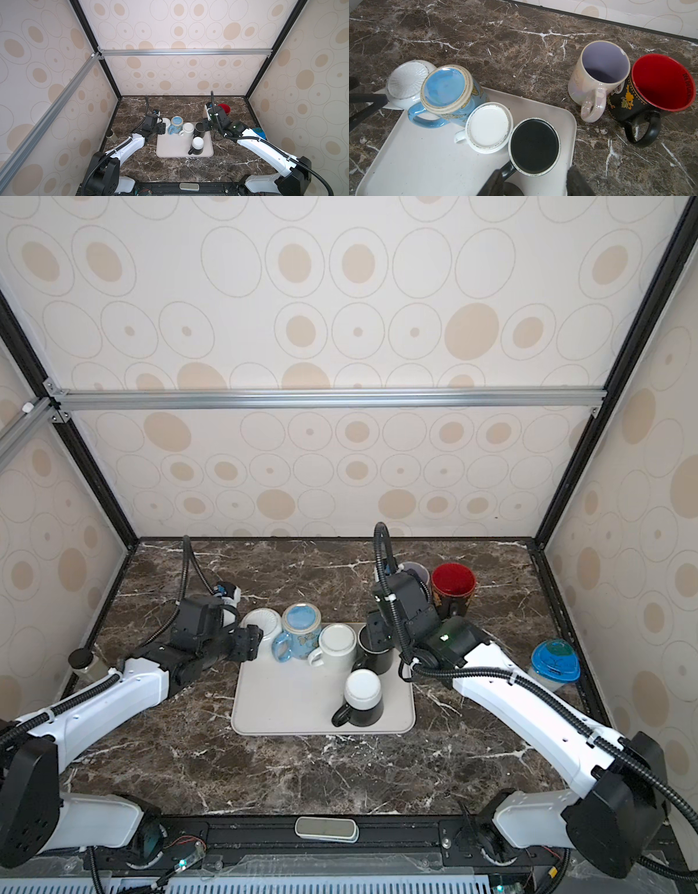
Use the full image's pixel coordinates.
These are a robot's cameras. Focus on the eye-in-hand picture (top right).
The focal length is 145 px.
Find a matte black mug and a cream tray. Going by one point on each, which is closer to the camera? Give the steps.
Matte black mug: at (534, 145), depth ≈ 21.8 cm
Cream tray: at (429, 167), depth ≈ 29.2 cm
Depths: 21.8 < 29.2
Closer: matte black mug
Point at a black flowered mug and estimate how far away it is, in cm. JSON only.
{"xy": [653, 86], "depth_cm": 31.2}
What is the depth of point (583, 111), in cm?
31.1
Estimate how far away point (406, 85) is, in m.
0.264
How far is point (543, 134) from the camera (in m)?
0.223
